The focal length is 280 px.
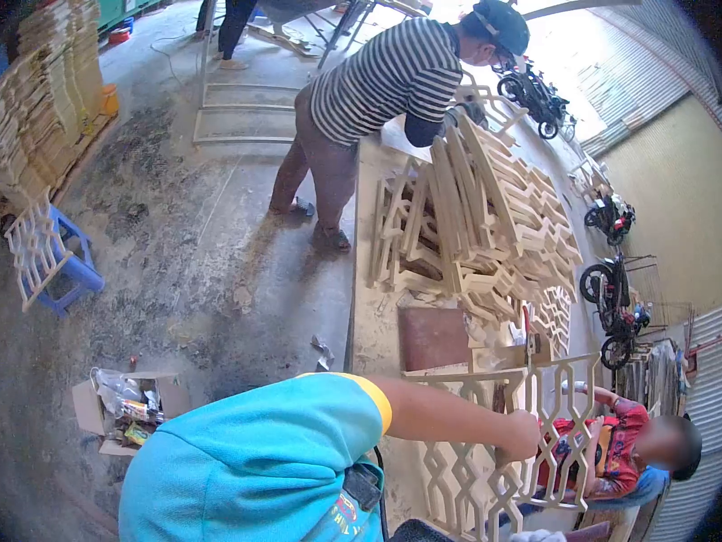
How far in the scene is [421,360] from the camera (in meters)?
0.616

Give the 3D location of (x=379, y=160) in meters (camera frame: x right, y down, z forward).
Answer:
(0.062, -0.352, 0.831)

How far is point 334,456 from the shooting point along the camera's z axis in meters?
0.167

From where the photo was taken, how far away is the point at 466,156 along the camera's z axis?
542mm

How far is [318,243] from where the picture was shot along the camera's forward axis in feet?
5.143

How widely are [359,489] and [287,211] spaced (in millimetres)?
1475

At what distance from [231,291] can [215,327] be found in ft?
0.647

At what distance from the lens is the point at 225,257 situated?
1.316 m

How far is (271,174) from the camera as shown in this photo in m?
1.610

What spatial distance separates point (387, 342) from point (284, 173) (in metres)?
1.047

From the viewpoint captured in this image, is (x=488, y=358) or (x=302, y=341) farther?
(x=302, y=341)

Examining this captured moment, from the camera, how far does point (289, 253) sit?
1476 millimetres

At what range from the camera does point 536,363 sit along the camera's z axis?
0.653 m

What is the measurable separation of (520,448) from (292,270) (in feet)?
4.402

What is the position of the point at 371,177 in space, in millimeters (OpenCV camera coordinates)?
(32, -272, 778)

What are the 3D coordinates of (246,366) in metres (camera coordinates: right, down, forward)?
(-0.531, 0.444, 1.158)

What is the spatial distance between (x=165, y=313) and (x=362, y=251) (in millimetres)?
1053

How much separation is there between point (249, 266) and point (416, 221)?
1.009 m

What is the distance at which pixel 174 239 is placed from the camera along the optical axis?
121.6 centimetres
